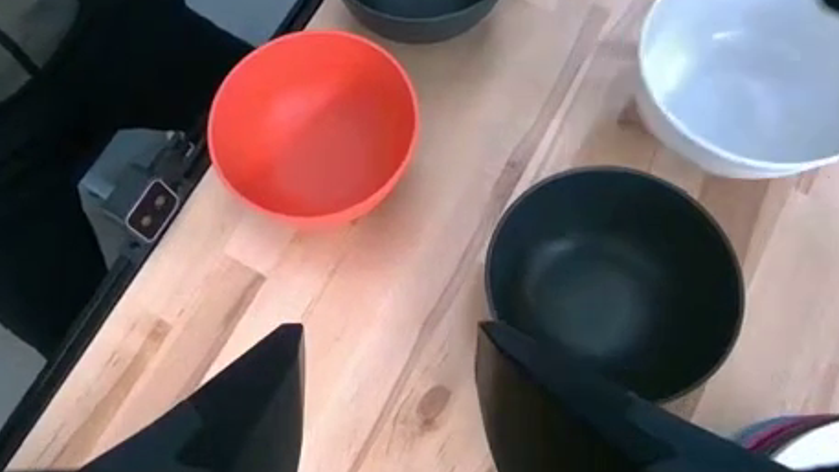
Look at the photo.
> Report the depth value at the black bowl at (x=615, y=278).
~408 millimeters
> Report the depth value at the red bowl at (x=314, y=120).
~468 millimeters
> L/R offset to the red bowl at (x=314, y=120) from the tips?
left 33 millimeters
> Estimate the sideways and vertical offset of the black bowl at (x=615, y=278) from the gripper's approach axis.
right 177 millimeters and down 109 millimeters
